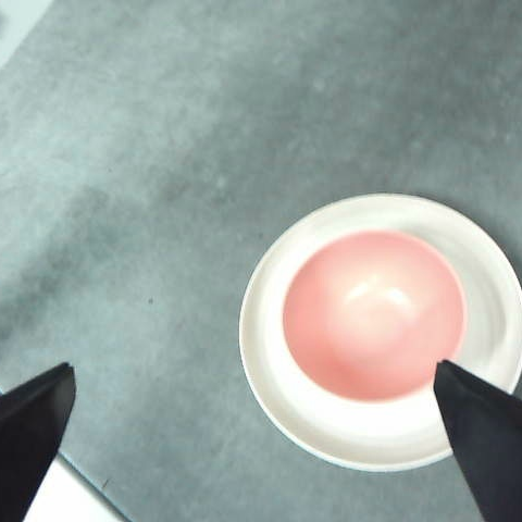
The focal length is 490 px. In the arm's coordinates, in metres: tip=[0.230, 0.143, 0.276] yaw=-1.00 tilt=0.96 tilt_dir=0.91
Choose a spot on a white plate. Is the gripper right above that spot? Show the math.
White plate: pixel (389, 435)
Where the gripper would land: (415, 478)
Gap right in the image ≈ -0.011 m
Gap up in the image ≈ 0.025 m
Image right, in the arm's axes = (cos(yaw), sin(yaw)) = (cos(-1.00), sin(-1.00)) = (0.540, -0.841)
Image up, in the arm's axes = (-sin(yaw), cos(yaw)) = (0.841, 0.540)
Move = gap right × image right + gap up × image up = -0.011 × (0.540, -0.841) + 0.025 × (0.841, 0.540) = (0.015, 0.023) m
Goal = tip + move = (0.230, 0.143) + (0.015, 0.023) = (0.245, 0.166) m
Length of the move = √(0.015² + 0.023²) = 0.027 m
Lined up (within 0.02 m)? 0.027 ≥ 0.02, so no
